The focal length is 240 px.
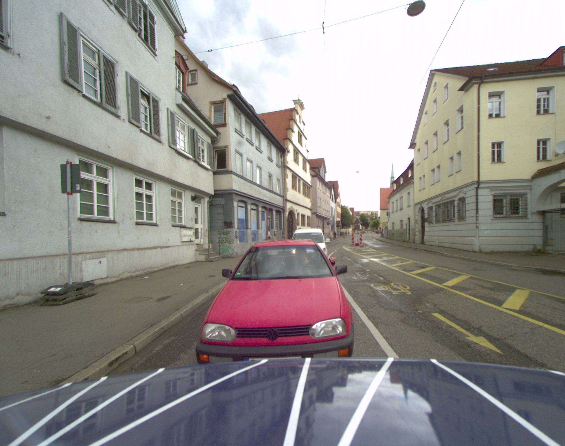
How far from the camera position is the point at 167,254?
1012 cm

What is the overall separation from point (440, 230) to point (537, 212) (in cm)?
668

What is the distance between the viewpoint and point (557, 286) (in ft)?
20.1

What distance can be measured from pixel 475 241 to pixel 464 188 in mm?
3859

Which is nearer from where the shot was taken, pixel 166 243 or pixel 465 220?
pixel 166 243

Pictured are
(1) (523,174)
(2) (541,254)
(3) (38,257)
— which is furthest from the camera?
(1) (523,174)

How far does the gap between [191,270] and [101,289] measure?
362 cm

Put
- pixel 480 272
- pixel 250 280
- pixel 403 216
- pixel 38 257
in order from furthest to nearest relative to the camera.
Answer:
pixel 403 216 → pixel 480 272 → pixel 38 257 → pixel 250 280

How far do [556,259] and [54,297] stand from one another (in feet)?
62.6

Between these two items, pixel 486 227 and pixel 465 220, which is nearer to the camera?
pixel 486 227

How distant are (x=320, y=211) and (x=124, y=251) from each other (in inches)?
1296

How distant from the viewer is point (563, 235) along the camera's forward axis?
43.0ft

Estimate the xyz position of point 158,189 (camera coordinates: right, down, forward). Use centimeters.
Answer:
(-465, -124, 1001)

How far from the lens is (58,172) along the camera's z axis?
5.81 metres

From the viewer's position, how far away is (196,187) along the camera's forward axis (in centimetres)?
1243

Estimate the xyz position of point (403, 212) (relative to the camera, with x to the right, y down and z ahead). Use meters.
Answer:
(16.25, -1.37, 31.14)

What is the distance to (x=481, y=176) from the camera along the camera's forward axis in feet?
46.4

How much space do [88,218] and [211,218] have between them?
7967 mm

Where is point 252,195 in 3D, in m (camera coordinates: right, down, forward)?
(-1.95, -1.85, 17.22)

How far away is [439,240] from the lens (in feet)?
63.9

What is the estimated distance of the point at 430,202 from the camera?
847 inches

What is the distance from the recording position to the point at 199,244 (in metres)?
13.5

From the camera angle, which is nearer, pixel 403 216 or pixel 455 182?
pixel 455 182
